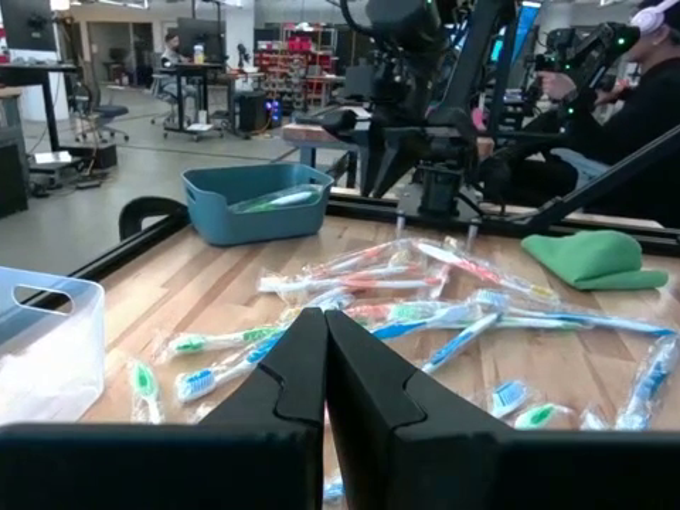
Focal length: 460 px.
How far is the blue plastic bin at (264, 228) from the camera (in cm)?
64.7
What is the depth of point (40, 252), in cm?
271.5
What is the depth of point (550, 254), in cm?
59.3
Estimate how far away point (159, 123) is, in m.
5.44
